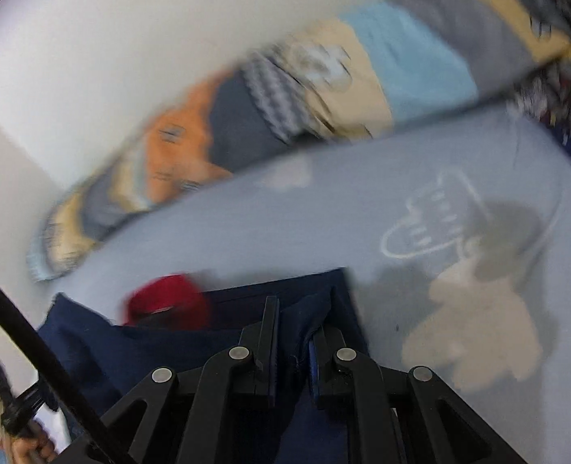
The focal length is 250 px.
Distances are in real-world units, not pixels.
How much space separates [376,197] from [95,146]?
1.20 metres

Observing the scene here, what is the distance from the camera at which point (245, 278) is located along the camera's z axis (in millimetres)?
302

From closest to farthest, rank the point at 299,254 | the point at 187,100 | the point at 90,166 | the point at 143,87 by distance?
the point at 299,254
the point at 187,100
the point at 143,87
the point at 90,166

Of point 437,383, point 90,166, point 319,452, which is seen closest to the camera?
point 437,383

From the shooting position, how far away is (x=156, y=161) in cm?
43.2

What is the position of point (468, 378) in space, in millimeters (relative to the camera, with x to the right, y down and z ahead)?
(154, 122, 138)

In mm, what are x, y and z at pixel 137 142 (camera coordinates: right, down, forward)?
(-329, -201, 459)

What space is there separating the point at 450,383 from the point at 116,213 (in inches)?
26.43

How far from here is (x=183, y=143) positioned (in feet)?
1.34

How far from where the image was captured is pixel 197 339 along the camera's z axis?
17.4 centimetres

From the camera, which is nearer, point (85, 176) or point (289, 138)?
point (289, 138)

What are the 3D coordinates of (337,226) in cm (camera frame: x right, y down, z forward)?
(6.0, -0.7, 28.6)

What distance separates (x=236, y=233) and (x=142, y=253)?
24.4 centimetres

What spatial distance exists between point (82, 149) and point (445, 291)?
1373mm

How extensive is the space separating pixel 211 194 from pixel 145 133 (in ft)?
0.78

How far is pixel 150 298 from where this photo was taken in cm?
31.3

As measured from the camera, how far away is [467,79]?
0.22 metres

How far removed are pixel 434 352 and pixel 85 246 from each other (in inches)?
34.46

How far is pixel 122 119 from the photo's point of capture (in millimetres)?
803

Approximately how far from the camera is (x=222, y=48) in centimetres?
68.1

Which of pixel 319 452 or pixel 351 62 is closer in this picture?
pixel 319 452

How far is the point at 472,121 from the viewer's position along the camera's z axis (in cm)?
27.1

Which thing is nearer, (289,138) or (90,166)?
(289,138)
